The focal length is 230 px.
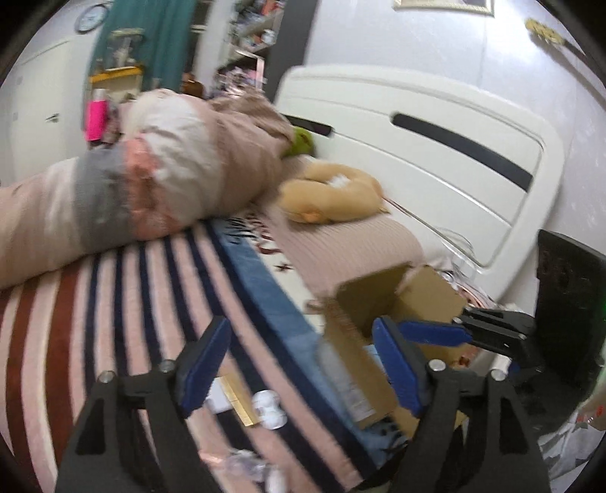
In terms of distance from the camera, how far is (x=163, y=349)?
0.313 m

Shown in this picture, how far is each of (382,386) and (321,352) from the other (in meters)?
0.136

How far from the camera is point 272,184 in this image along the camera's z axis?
0.681 metres

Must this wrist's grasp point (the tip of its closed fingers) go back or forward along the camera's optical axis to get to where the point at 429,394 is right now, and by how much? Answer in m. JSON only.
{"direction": "back", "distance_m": 0.065}

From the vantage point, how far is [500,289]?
0.488 meters

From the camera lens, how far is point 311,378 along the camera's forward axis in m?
0.336

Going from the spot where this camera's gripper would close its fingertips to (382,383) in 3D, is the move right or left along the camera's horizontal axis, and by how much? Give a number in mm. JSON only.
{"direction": "right", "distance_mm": 79}

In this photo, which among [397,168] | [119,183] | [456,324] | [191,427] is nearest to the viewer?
[456,324]

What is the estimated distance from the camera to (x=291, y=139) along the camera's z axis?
0.692 meters

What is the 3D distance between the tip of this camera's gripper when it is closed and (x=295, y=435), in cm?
24.6

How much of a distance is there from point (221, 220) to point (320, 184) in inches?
12.44

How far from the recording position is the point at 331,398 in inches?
12.20

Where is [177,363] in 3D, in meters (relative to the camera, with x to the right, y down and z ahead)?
(-0.051, 0.043, 0.078)

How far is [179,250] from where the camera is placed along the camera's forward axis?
1.730 feet

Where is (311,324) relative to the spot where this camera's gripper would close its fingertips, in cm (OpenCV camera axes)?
(1.7, 9.2, 29.4)

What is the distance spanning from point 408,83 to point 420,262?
0.642 m

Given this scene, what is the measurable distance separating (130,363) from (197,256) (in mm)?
305

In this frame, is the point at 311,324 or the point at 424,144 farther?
the point at 424,144

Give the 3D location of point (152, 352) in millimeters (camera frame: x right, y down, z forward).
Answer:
(-249, 157, 302)

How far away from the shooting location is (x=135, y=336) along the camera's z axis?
31.2 cm

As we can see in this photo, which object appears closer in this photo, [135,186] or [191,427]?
[191,427]

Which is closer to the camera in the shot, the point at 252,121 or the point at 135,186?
the point at 135,186

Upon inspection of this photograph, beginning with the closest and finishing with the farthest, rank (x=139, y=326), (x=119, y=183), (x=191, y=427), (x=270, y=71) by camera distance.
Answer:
1. (x=191, y=427)
2. (x=139, y=326)
3. (x=119, y=183)
4. (x=270, y=71)

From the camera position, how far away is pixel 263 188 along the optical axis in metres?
0.674

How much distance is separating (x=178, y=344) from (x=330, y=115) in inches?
40.85

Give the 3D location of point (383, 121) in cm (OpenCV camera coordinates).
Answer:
(30.2, -50.3, 72.0)

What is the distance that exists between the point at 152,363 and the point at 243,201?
516mm
